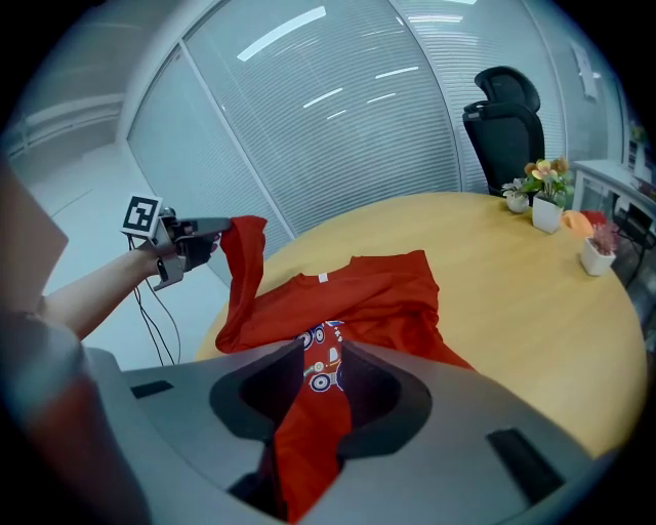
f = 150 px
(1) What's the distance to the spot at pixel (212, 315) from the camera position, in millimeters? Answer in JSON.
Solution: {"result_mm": 1409}
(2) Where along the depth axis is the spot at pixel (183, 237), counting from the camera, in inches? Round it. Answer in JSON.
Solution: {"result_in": 8}
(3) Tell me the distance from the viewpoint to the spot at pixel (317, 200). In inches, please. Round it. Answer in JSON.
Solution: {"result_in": 34}
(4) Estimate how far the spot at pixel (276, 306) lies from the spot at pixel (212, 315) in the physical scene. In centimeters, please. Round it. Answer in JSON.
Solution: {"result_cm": 163}
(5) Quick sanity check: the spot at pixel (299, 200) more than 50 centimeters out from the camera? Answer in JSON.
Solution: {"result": true}
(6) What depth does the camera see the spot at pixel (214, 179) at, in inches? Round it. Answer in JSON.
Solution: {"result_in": 33}
